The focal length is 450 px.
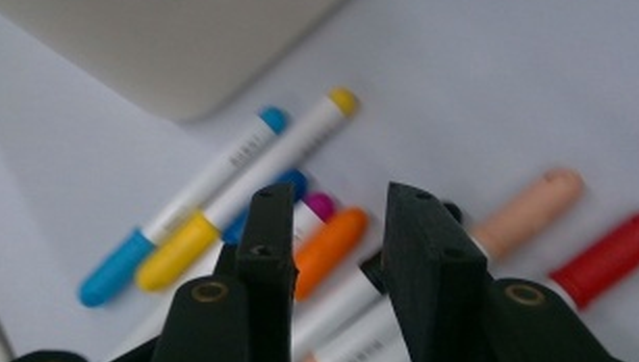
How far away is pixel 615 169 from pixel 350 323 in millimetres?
126

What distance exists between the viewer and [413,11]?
0.763ft

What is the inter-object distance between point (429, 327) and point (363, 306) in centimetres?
11.6

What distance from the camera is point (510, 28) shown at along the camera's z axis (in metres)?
0.22

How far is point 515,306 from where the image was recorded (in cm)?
6.7

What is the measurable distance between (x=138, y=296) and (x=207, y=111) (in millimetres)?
101

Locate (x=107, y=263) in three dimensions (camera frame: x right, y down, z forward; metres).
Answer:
(-0.104, 0.040, 0.215)

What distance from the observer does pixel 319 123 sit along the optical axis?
0.701 ft

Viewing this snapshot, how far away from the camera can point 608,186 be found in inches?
7.48

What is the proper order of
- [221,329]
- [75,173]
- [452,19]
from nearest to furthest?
[221,329] → [452,19] → [75,173]

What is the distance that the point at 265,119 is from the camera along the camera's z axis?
0.22 m

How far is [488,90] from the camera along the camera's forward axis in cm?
21.2

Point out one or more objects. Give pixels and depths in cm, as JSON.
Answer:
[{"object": "orange marker", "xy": [327, 248], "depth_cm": 19.5}, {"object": "peach marker", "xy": [525, 211], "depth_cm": 18.1}]

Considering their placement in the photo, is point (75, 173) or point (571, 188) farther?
point (75, 173)

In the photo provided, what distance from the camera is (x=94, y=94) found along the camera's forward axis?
0.27m

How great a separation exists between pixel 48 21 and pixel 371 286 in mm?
153

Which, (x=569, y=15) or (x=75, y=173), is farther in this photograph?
(x=75, y=173)

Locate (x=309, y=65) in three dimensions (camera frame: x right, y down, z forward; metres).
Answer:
(-0.006, -0.060, 0.237)
